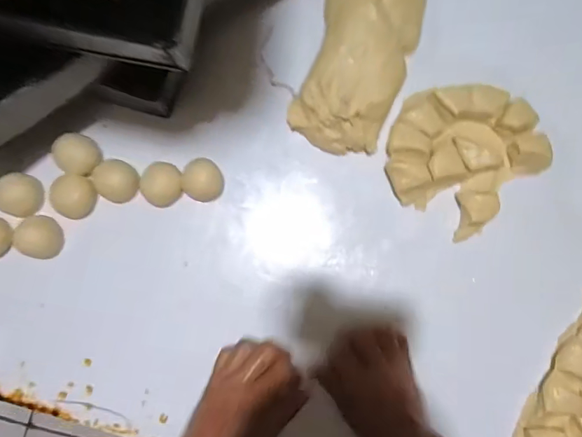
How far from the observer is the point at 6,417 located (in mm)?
1285

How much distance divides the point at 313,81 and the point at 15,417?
4.234 feet

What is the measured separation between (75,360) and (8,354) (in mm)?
68

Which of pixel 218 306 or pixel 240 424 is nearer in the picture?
pixel 240 424

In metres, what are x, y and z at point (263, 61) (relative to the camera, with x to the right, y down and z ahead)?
(-0.032, -0.188, 0.533)

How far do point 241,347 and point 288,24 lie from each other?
38.0 cm

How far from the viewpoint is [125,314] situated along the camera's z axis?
513 millimetres

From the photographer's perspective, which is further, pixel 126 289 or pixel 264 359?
pixel 126 289

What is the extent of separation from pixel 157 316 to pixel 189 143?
202mm

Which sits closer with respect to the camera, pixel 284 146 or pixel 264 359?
pixel 264 359

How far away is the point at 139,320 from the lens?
515 mm

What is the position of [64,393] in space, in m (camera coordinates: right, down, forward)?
(-0.241, 0.186, 0.501)

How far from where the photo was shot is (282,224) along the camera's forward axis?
1.718ft

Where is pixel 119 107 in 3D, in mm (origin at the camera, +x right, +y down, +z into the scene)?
(-191, -125, 515)

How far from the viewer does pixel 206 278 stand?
0.522 metres

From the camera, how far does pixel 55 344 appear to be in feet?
1.669

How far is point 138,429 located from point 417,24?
0.559 meters

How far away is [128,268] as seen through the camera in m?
0.516

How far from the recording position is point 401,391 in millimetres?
438

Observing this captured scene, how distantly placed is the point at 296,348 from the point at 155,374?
0.513 ft

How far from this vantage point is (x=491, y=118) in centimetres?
50.4
